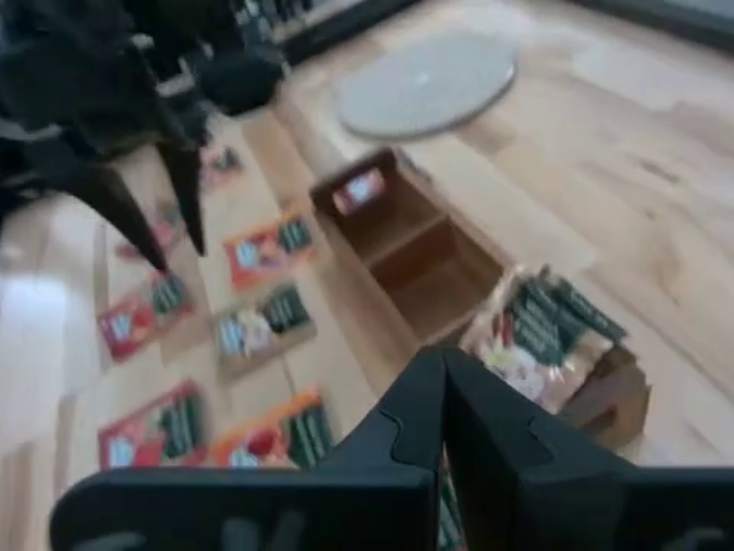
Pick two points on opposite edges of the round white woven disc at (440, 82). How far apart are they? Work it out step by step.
Physical size ~ 19.1 cm
Edges: (340, 116), (514, 58)
Size in the image = sqrt((514 - 340)**2 + (116 - 58)**2) = 183 px
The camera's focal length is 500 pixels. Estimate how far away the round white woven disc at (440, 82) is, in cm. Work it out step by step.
Depth = focal length * physical size / size in the image = 500 * 19.1 / 183 = 52.2 cm
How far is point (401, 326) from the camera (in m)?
0.277
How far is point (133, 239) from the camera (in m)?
0.294
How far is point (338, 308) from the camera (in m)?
0.363
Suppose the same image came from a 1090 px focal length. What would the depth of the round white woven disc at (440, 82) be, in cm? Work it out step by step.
Depth = focal length * physical size / size in the image = 1090 * 19.1 / 183 = 113.8 cm
